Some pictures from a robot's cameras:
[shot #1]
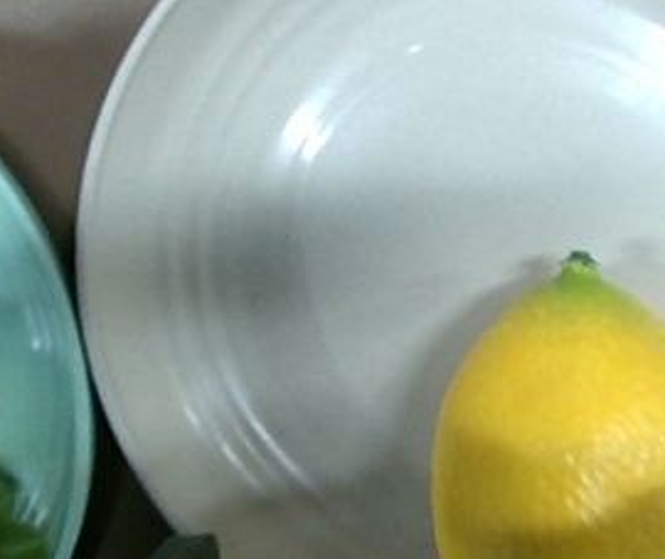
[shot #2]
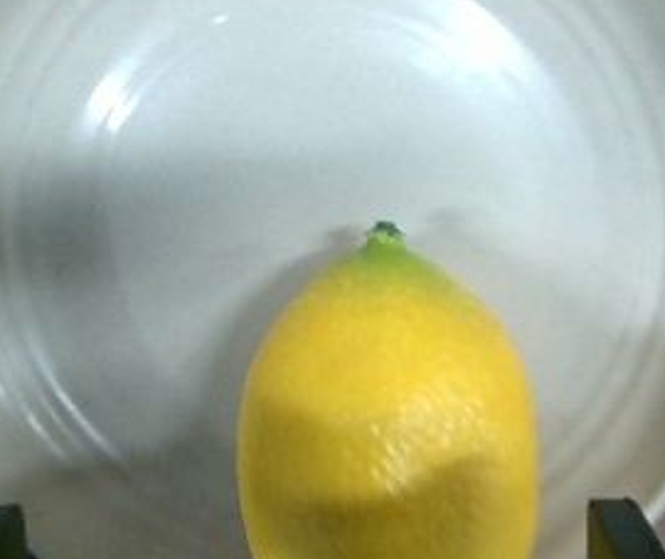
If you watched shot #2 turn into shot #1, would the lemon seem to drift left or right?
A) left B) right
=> B
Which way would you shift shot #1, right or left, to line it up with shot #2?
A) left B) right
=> A
